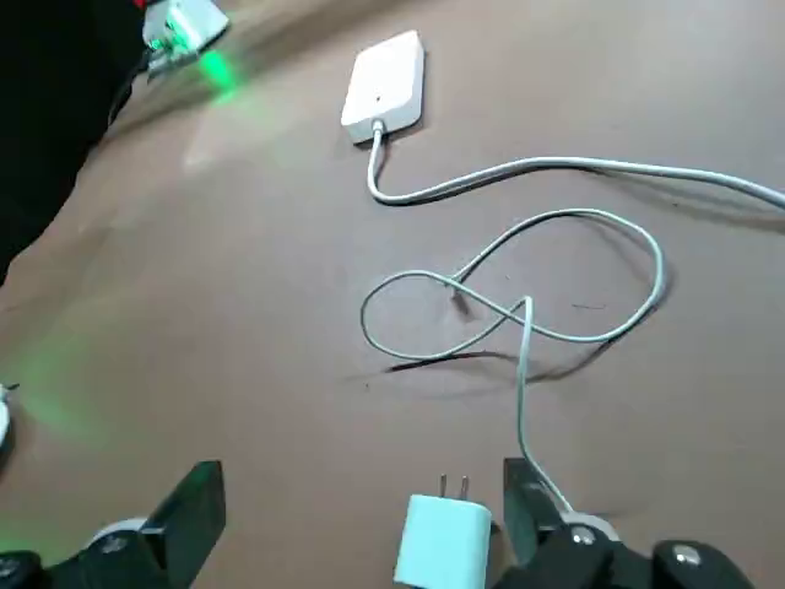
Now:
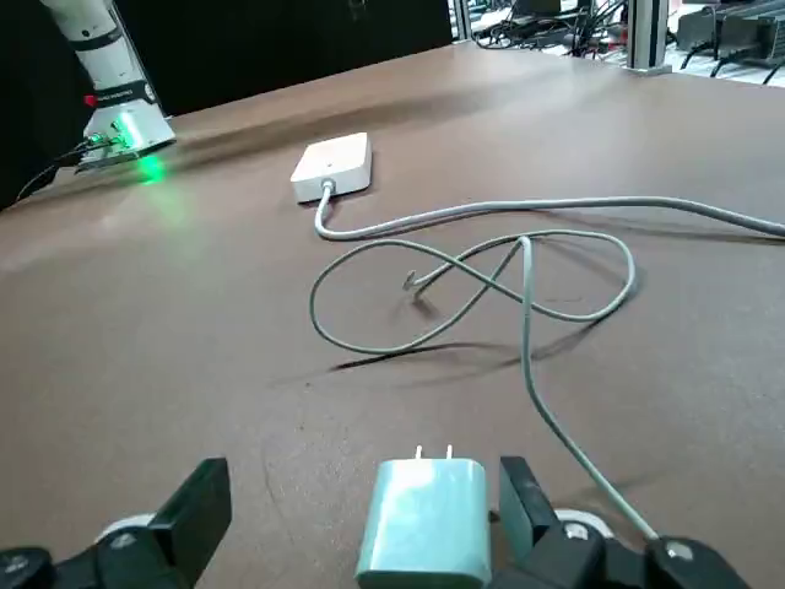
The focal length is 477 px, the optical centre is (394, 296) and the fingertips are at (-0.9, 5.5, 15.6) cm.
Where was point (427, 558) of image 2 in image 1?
[441, 581]
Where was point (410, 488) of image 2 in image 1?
[431, 524]
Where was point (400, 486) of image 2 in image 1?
[424, 521]
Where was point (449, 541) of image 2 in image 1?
[457, 572]
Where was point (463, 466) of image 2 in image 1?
[471, 511]
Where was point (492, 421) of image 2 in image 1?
[507, 444]
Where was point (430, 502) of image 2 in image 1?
[445, 538]
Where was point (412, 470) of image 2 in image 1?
[433, 507]
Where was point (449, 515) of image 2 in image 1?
[458, 551]
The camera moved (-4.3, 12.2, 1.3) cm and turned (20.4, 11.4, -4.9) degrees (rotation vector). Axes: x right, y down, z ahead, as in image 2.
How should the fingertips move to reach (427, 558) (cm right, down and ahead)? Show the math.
Same point in image 1: (441, 581)
Lens distortion: small
With the camera's turn undone = (441, 581) rotated by (-20.4, -11.4, 4.9) degrees = (301, 894)
Disparity in y = 894 - 558 = 336 px
Pixels from centre = 894 - 296 = 598 px
Depth = (focal length × move down - pixels from centre × move ahead) / disparity = (477 × 12.2 - 598 × 1.3) / 336 = (5819.4 - 777.4) / 336 = 5042 / 336 = 15.0 cm
Right of the camera = (x - centre x) × depth / focal length = (427 - 394) × 15.0 / 477 = 1.0 cm
Down from the camera = (y - centre y) × depth / focal length = (558 - 296) × 15.0 / 477 = 8.2 cm
Offset = (right, down, depth) - fingertips = (1.0, 8.2, 15.0) - (-0.9, 5.5, 15.6) = (1.9, 2.7, -0.6) cm
Between the fingers? no
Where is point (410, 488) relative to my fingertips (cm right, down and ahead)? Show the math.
Same point in image 1: (431, 524)
Lens distortion: small
With the camera's turn undone = (431, 524) rotated by (-20.4, -11.4, 4.9) degrees = (297, 792)
Disparity in y = 792 - 488 = 304 px
Pixels from centre = 792 - 296 = 496 px
Depth = (focal length × move down - pixels from centre × move ahead) / disparity = (477 × 12.2 - 496 × 1.3) / 304 = (5819.4 - 644.8) / 304 = 5174.6 / 304 = 17.0 cm
Right of the camera = (x - centre x) × depth / focal length = (410 - 394) × 17.0 / 477 = 0.6 cm
Down from the camera = (y - centre y) × depth / focal length = (488 - 296) × 17.0 / 477 = 6.8 cm
Offset = (right, down, depth) - fingertips = (0.6, 6.8, 17.0) - (-0.9, 5.5, 15.6) = (1.5, 1.3, 1.4) cm
Between the fingers? maybe
